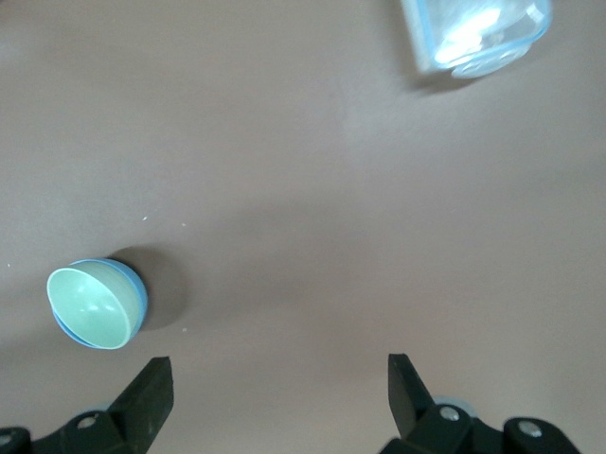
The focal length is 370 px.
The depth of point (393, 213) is 0.51 m.
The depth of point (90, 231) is 0.54 m.
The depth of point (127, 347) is 0.58 m.
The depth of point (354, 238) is 0.52 m.
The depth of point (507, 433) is 0.10 m.
